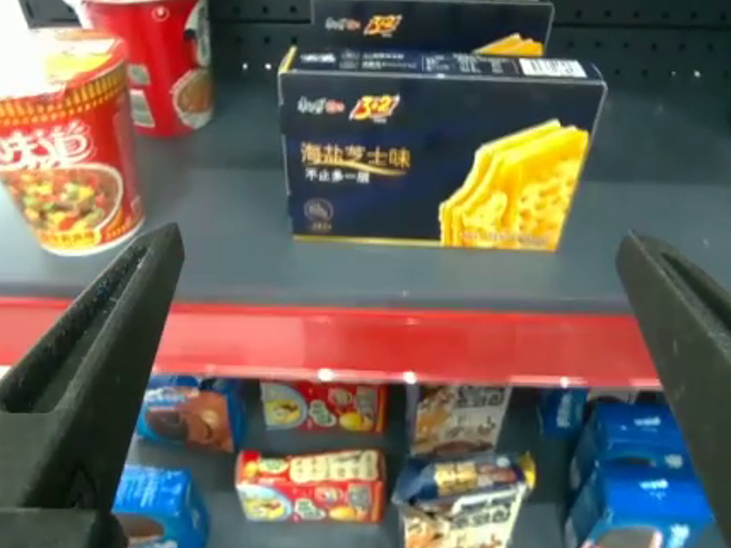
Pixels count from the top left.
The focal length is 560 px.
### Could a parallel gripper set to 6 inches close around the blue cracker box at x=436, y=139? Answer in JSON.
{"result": true}

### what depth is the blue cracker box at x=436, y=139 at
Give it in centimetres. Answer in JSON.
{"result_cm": 26.5}

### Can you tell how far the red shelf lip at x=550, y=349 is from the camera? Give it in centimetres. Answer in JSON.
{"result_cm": 27.3}

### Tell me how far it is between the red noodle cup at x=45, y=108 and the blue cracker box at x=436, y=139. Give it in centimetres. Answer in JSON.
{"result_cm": 17.7}

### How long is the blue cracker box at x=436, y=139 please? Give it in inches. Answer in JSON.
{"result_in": 5.7}

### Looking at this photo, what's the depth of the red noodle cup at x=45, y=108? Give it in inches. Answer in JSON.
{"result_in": 9.6}

